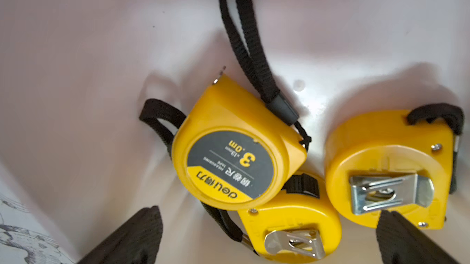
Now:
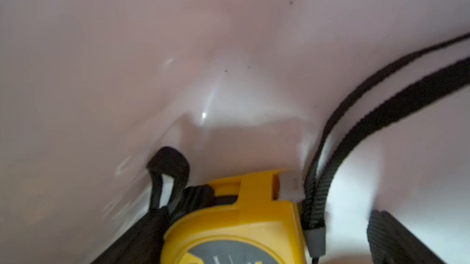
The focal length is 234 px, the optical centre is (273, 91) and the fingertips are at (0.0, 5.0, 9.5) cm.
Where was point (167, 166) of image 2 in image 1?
[155, 112]
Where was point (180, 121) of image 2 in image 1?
[151, 80]
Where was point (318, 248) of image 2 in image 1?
[289, 113]
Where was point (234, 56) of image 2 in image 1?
[148, 11]
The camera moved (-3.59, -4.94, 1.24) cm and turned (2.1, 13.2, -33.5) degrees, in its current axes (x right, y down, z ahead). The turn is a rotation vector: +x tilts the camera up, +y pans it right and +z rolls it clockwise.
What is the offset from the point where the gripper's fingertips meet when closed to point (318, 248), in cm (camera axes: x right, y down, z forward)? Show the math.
In image 1: (289, 113)
Lens distortion: small
With the camera's turn undone = (289, 113) rotated by (-2.1, -13.2, 33.5) degrees = (220, 111)
Parallax in y = 111 - 248 = -137 px
Pixels from centre = 111 - 91 = 20 px
Depth = (focal length * move down - pixels from centre * move ahead) / parallax = (234 * (-4.94) - 20 * 1.24) / (-137) = (-1155.96 - 24.8) / (-137) = -1180.76 / (-137) = 8.6 cm
Right of the camera ~ 1.7 cm
Down from the camera ~ 5.4 cm
From the fingertips = (right, down, depth) - fingertips = (1.7, 5.4, 8.6) - (0.0, 5.0, 9.5) = (1.7, 0.4, -0.9) cm
Between the fingers? yes
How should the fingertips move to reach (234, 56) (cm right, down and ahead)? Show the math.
In image 1: (148, 11)
Lens distortion: small
With the camera's turn undone = (148, 11) rotated by (-2.1, -13.2, 33.5) degrees = (150, -68)
Parallax in y = -68 - 56 = -124 px
Pixels from centre = -68 - 91 = -159 px
Depth = (focal length * move down - pixels from centre * move ahead) / parallax = (234 * (-4.94) - (-159) * 1.24) / (-124) = (-1155.96 - (-197.16)) / (-124) = -958.8 / (-124) = 7.7 cm
Right of the camera = (x - centre x) * depth / focal length = (234 - 273) * 7.7 / 234 = -1.3 cm
Down from the camera = (y - centre y) * depth / focal length = (56 - 91) * 7.7 / 234 = -1.2 cm
From the fingertips = (right, down, depth) - fingertips = (-1.3, -1.2, 7.7) - (0.0, 5.0, 9.5) = (-1.3, -6.2, -1.8) cm
Between the fingers? no
